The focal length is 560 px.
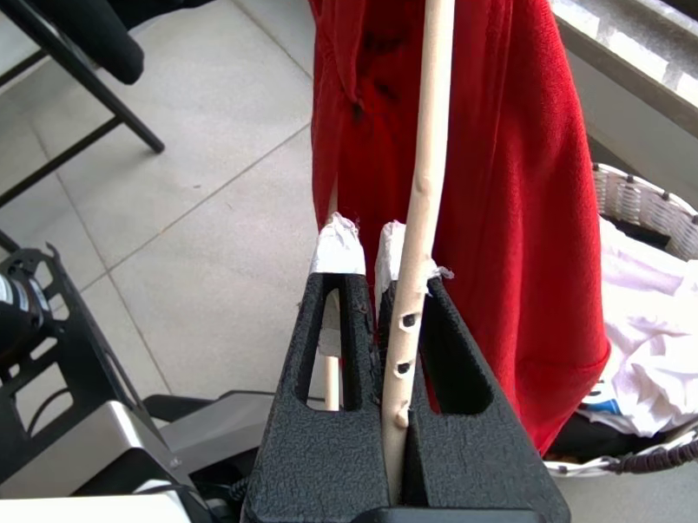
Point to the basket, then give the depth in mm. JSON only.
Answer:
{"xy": [656, 206], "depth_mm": 641}

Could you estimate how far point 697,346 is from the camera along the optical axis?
21.12 inches

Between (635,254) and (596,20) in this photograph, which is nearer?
(635,254)

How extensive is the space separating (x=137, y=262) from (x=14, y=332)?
0.660 meters

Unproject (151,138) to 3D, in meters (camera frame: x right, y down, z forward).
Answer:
(-0.454, -0.283, 1.265)

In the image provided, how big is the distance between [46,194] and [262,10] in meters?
0.713

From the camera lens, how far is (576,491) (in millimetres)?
842

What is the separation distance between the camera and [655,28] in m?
0.792

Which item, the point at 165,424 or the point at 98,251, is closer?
the point at 165,424

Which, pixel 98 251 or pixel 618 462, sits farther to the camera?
pixel 98 251

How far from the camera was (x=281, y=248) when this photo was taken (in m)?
1.120

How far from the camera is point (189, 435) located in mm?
736

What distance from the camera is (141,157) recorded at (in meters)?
1.312

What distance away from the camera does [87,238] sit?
124.9 cm

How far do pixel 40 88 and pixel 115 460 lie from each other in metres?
1.364

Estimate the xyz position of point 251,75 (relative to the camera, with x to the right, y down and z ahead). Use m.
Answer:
(-0.236, -0.449, 1.337)

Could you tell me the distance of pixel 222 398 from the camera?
30.43 inches

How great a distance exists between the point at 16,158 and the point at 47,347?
105.7 cm
